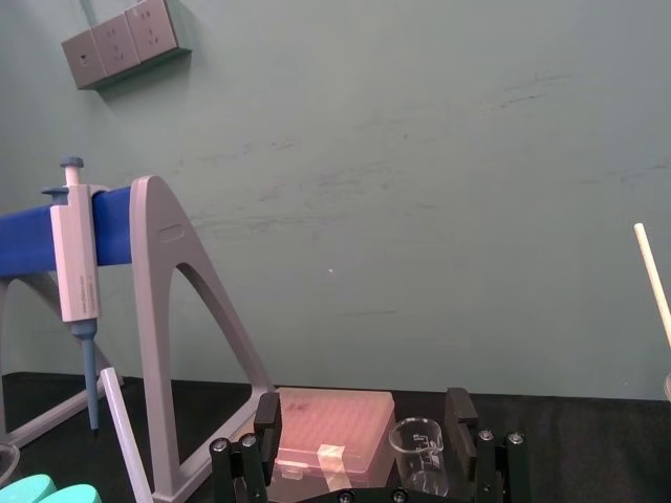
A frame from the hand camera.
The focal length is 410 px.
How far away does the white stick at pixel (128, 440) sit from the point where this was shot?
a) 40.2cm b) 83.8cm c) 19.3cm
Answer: c
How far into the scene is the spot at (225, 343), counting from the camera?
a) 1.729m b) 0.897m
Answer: b
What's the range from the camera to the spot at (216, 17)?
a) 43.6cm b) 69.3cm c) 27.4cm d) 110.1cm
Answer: b
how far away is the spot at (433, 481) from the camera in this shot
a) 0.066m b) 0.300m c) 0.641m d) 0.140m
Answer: b
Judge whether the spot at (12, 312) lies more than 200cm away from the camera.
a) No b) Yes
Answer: a
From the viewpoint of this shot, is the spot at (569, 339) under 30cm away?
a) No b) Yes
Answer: a
